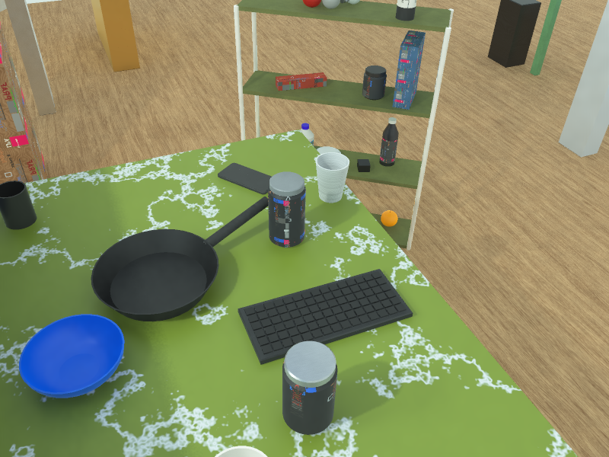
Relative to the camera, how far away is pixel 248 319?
102.9cm

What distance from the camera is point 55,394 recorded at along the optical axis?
858mm

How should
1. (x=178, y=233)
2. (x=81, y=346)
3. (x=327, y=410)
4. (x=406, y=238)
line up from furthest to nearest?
(x=406, y=238) > (x=178, y=233) > (x=81, y=346) > (x=327, y=410)

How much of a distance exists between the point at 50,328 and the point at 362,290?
0.56 m

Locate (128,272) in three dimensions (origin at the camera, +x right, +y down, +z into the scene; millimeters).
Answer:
(-355, 88, 1135)

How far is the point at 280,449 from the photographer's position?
85.0 cm

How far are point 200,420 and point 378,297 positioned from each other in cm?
39.9

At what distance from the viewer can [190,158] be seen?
4.856ft

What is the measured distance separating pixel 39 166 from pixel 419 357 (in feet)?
6.74

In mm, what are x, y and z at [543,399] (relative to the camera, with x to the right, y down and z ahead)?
(761, 543, 1791)

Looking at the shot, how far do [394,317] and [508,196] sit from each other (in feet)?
5.99

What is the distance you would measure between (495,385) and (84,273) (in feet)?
2.65

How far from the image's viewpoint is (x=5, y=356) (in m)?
0.97

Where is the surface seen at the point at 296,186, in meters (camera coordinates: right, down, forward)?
(-0.016, -0.085, 1.127)

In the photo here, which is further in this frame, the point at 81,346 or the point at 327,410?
the point at 81,346

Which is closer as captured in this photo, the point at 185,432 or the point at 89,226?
the point at 185,432

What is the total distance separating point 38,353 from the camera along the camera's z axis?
37.26 inches

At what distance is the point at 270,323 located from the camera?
1.02 metres

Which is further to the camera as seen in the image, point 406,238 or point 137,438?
point 406,238

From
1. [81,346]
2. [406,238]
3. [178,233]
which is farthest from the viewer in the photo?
[406,238]

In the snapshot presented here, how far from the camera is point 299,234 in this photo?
119.5 centimetres

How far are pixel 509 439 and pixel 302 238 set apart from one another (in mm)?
560

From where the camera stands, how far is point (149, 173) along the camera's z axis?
1.42 meters
